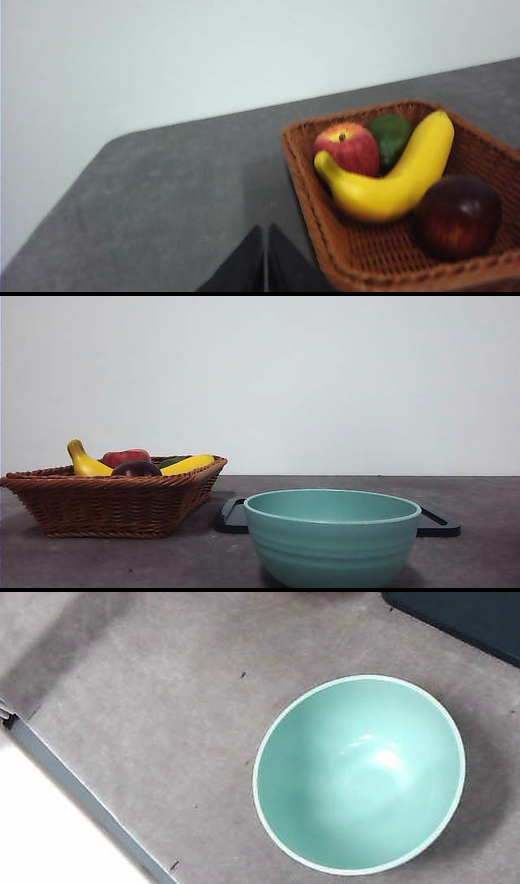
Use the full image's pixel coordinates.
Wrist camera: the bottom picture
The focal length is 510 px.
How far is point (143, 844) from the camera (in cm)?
38.6
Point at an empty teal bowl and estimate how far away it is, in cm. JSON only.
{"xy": [360, 772], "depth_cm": 34.3}
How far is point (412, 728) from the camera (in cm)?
32.1
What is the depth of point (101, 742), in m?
0.436
